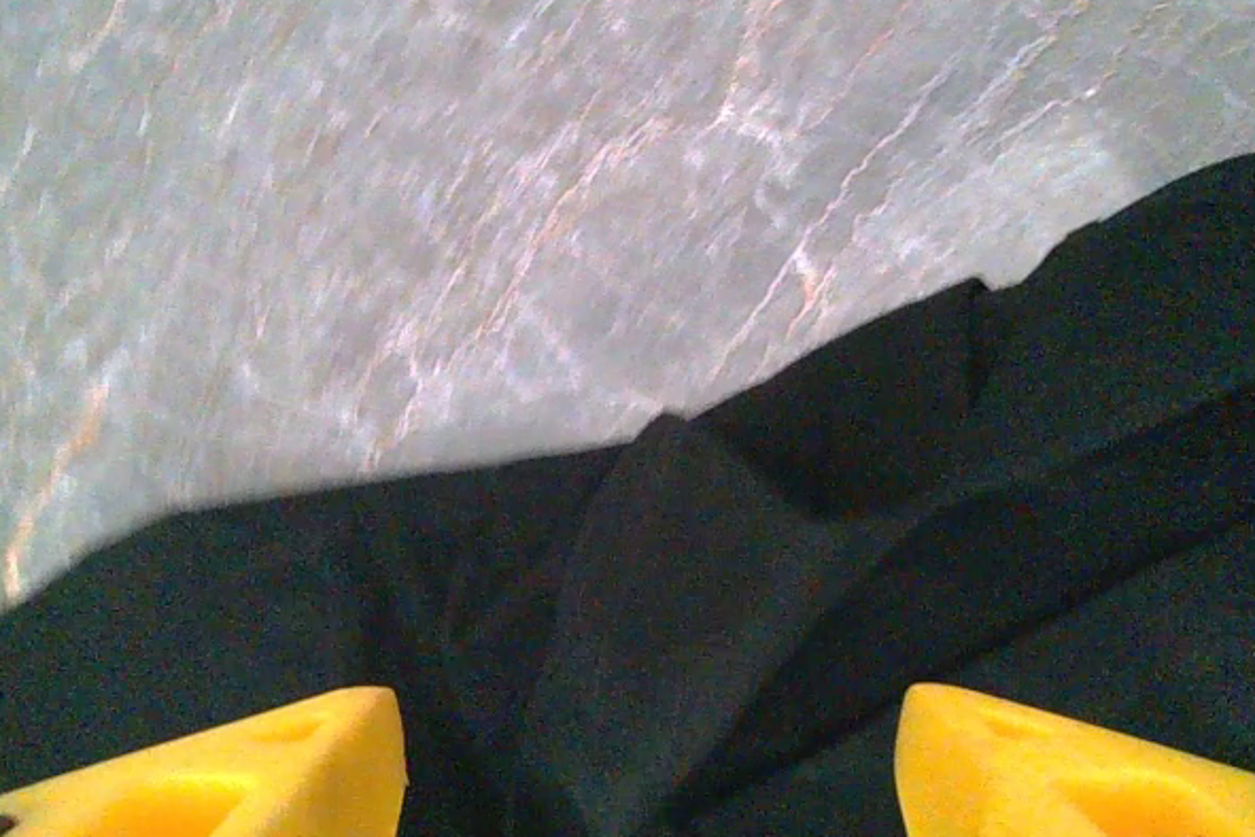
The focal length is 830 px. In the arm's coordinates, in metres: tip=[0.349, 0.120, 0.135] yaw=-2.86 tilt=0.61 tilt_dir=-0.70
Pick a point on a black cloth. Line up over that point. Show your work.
Black cloth: pixel (1030, 493)
Spot straight below the gripper: (820, 575)
Error right in the picture ≈ 0.048 m
Error up in the picture ≈ 0.021 m
Picture right, in the arm's axes = (cos(yaw), sin(yaw)) = (cos(-2.86), sin(-2.86)) = (-0.961, -0.278)
Picture up, in the arm's axes = (-sin(yaw), cos(yaw)) = (0.278, -0.961)
Move = error right × picture right + error up × picture up = 0.048 × (-0.961, -0.278) + 0.021 × (0.278, -0.961) = (-0.040, -0.034) m
Target = tip + move = (0.349, 0.120) + (-0.040, -0.034) = (0.309, 0.086) m
Distance to move = √((-0.040)² + (-0.034)²) = 0.052 m
Lined up before the move (within 0.02 m)? 0.052 ≥ 0.02, so no
